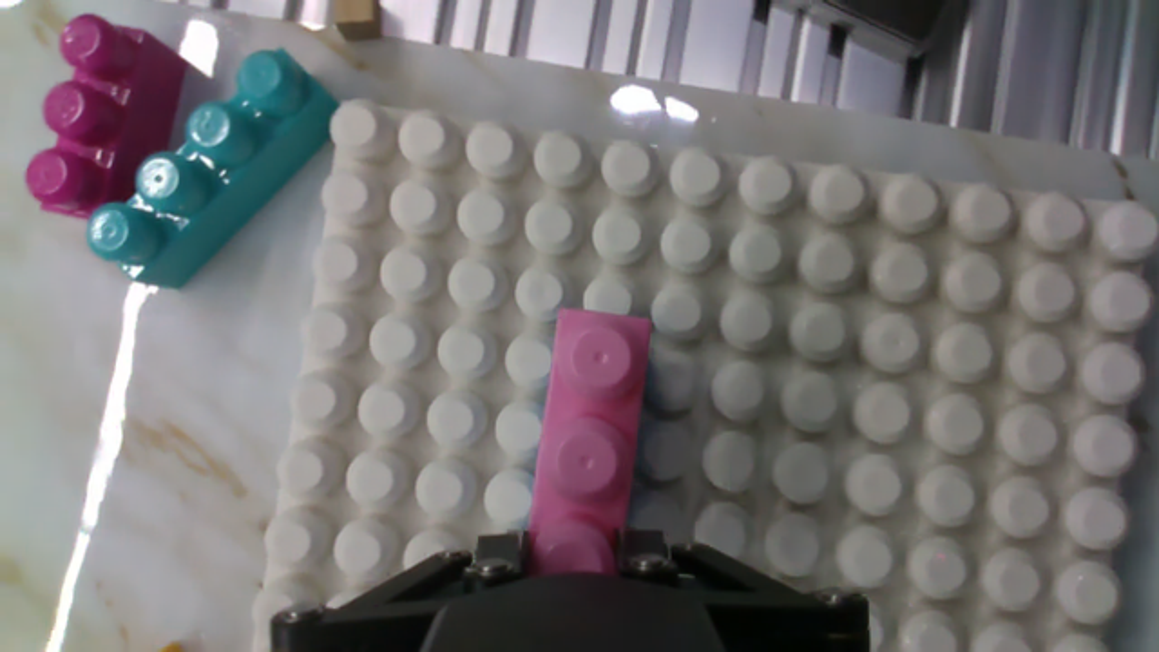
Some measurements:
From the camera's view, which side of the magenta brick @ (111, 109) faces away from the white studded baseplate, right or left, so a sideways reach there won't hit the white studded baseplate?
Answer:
Left
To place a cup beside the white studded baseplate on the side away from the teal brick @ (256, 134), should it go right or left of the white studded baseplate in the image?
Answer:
Right
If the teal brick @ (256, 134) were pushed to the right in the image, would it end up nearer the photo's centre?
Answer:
Yes
